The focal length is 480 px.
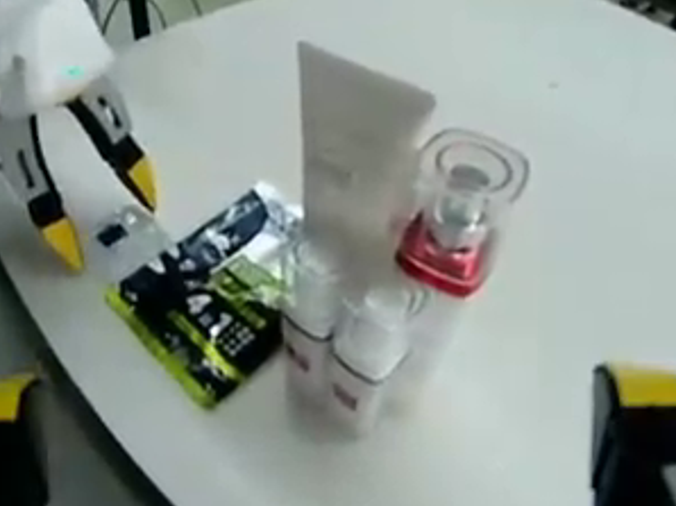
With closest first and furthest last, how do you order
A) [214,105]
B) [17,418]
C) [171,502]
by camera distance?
[17,418] → [171,502] → [214,105]

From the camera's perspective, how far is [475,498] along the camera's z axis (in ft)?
0.757

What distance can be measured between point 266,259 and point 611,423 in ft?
0.888

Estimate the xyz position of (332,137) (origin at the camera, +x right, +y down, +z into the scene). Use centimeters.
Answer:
(-0.2, -4.5, 18.0)

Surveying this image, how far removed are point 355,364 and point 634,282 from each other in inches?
10.55

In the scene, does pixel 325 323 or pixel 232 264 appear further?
pixel 232 264

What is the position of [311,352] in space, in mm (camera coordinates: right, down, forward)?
(-12, 46, 216)

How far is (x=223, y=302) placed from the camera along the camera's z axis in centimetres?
30.5

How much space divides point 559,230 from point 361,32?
0.399 metres

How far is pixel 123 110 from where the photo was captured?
298mm

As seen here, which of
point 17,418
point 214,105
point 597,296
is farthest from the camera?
point 214,105

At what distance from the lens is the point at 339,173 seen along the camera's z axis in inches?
7.34

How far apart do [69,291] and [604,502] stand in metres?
0.331

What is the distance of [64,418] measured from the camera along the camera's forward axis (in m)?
0.251

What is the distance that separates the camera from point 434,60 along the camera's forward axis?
21.89 inches

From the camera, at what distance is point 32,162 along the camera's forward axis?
0.819ft

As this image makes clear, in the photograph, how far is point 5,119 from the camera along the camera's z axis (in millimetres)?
210

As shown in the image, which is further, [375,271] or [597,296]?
[597,296]

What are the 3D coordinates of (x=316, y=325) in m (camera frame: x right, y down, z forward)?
(-0.009, 0.031, 0.199)

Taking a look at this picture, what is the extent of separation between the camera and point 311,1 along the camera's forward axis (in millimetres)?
679

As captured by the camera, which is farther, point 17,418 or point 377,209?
point 377,209

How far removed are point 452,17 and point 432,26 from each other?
67 millimetres

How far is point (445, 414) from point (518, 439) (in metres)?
0.047
